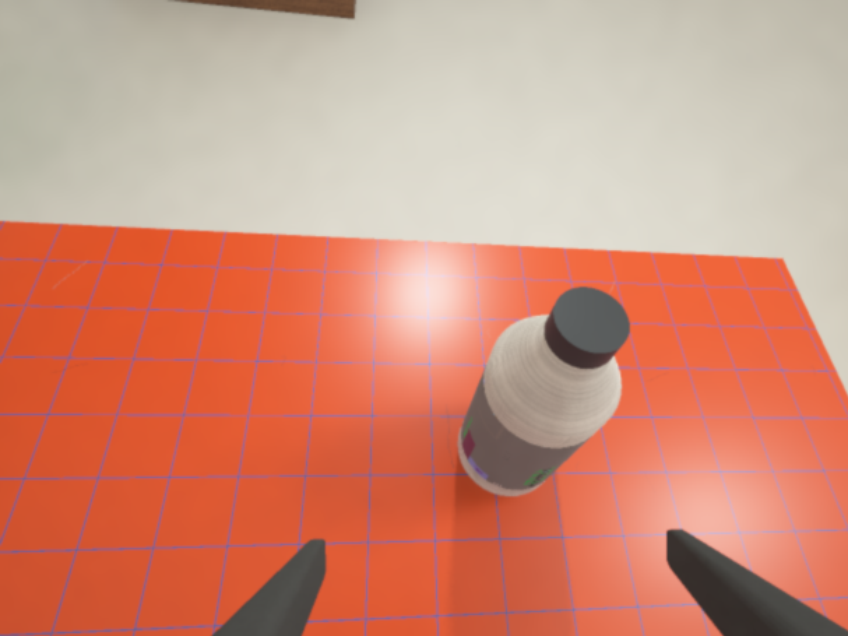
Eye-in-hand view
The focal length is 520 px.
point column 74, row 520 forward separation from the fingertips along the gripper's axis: 16 centimeters.
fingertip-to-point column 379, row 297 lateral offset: Left by 6 centimeters.
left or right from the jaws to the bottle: Right.
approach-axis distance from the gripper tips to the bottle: 11 centimeters.
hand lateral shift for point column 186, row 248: Left by 19 centimeters.
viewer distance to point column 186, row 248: 37 centimeters.
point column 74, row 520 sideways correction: Left by 20 centimeters.
